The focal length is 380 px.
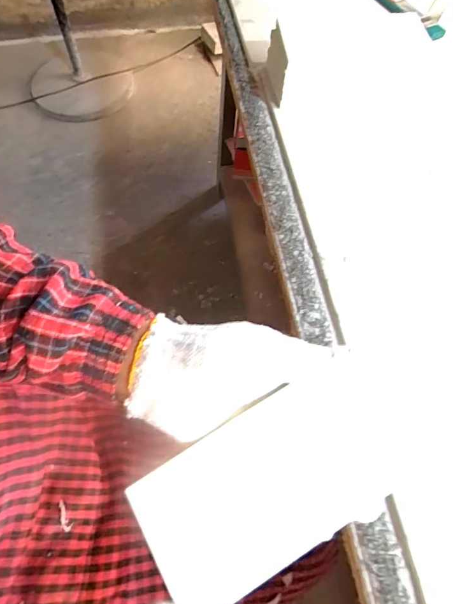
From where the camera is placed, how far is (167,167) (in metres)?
1.40

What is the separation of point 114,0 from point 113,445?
86.66 inches

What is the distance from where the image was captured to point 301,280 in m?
0.33

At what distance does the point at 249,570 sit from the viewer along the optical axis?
0.727 ft

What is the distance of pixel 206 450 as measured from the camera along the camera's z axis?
0.778 ft

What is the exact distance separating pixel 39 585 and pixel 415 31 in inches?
26.96

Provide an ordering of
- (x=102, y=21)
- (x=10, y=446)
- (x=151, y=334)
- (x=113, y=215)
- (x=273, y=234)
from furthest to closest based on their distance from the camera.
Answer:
(x=102, y=21) → (x=113, y=215) → (x=273, y=234) → (x=10, y=446) → (x=151, y=334)

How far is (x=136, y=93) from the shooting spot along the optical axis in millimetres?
1493

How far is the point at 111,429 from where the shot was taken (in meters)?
0.39

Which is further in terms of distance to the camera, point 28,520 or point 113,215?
point 113,215

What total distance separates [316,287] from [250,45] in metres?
0.33

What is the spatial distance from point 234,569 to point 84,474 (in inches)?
7.01

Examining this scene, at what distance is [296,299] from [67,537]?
0.884 feet

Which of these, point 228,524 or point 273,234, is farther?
point 273,234

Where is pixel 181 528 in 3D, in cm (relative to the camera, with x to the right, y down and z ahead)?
(-2.6, 12.4, 22.7)

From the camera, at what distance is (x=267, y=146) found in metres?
0.38

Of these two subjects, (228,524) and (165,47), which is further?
(165,47)

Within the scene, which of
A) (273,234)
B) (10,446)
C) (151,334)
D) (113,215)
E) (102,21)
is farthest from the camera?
(102,21)

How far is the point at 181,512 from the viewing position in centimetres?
23.0

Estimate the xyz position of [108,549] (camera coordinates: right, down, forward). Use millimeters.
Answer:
(-98, 201, 336)

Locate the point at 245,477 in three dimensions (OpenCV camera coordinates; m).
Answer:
(0.010, 0.100, 0.236)

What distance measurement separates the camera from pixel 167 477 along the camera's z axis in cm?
23.2

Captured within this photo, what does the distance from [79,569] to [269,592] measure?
0.634 feet
